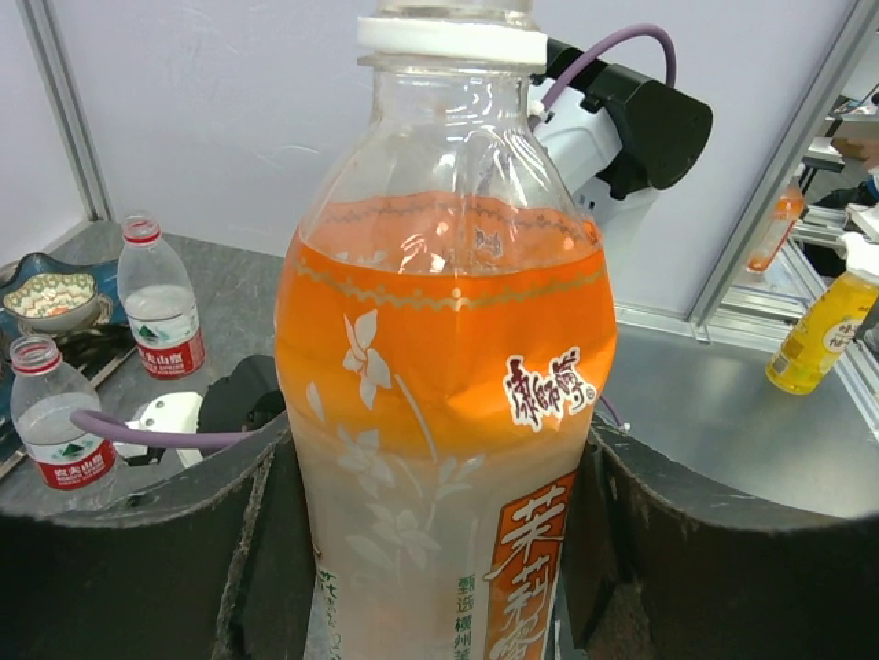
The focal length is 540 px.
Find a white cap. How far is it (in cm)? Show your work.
Position in the image: (486, 41)
Opposite edges: (358, 29), (545, 50)
Size in pixels = √((545 − 358)² + (50 − 29)²) = 188 px
Actual size ≈ 3.0 cm
Distance = focal length × actual size / size in pixels = 540 × 3.0 / 188 = 8.6 cm
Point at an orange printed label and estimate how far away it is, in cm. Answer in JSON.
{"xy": [523, 574], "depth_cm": 10.3}
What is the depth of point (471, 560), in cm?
9.6
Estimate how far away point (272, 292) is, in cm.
79.5
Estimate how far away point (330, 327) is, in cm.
8.4
